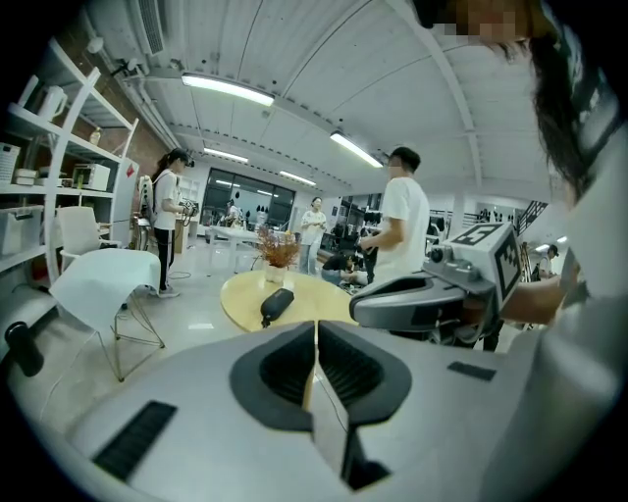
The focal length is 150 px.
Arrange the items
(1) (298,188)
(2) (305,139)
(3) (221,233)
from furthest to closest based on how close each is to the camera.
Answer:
(1) (298,188) → (2) (305,139) → (3) (221,233)

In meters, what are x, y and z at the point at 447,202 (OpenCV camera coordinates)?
(3.550, -1.241, 3.082)

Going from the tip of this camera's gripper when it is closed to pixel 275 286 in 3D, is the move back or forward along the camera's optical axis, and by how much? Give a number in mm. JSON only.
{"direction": "forward", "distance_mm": 544}

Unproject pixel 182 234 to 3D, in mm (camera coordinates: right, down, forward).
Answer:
(-2686, -282, 2393)

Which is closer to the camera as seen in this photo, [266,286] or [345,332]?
[345,332]

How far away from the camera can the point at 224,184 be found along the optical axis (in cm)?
407.8

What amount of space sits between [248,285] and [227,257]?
3016 mm

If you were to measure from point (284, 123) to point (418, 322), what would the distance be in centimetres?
318.4

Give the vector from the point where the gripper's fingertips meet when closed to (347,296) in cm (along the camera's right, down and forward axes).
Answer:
(15.7, 18.9, 60.8)

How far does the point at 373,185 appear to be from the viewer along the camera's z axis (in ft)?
13.345

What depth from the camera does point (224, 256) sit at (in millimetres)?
3088

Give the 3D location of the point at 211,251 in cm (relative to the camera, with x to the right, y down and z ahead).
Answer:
(-154.3, 4.1, 194.5)

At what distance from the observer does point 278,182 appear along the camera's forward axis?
4.739 meters

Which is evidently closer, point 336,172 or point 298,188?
point 336,172

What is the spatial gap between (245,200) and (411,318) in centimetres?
518.5

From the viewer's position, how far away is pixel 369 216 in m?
3.584

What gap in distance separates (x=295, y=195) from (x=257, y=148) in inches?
82.22

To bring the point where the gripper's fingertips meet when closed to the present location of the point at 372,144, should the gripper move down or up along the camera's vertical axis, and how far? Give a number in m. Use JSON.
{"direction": "up", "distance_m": 1.972}

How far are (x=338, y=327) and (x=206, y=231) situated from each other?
5.040m

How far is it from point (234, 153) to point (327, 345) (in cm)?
468.5

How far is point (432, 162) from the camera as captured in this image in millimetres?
2130

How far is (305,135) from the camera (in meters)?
2.484

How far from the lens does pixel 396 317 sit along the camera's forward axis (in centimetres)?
10.1

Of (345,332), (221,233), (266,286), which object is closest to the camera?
(345,332)

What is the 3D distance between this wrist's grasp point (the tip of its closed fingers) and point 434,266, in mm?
133

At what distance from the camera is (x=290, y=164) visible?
143.63 inches

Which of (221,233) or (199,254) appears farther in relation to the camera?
(199,254)
